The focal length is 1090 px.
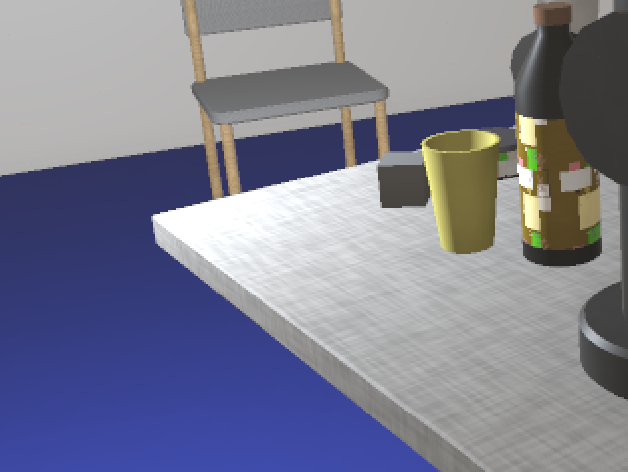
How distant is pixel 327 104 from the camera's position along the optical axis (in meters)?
2.668

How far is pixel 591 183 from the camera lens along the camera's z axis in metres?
0.845

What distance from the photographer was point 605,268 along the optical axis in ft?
2.785

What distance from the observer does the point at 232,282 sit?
0.933m

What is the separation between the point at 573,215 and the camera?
2.779 ft

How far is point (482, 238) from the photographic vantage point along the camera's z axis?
2.986ft

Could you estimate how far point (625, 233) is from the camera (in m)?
0.659
